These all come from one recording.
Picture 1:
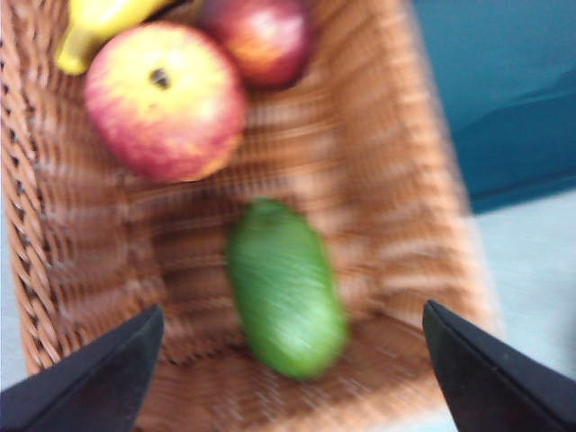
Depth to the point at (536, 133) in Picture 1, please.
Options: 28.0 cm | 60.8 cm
28.0 cm
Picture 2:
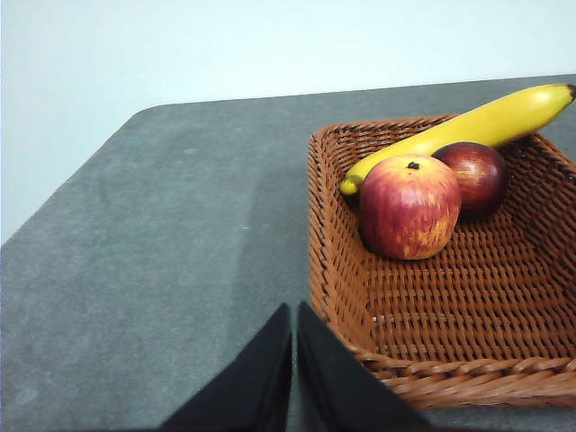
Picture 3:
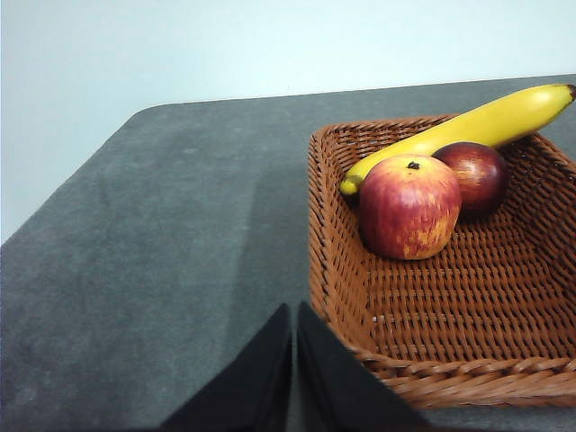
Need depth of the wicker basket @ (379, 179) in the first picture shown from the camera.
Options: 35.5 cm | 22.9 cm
22.9 cm
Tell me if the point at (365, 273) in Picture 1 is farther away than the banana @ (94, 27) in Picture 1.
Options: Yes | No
Yes
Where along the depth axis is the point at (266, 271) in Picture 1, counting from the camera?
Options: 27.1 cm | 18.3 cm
18.3 cm
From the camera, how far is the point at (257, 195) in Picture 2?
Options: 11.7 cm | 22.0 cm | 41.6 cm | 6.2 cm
41.6 cm
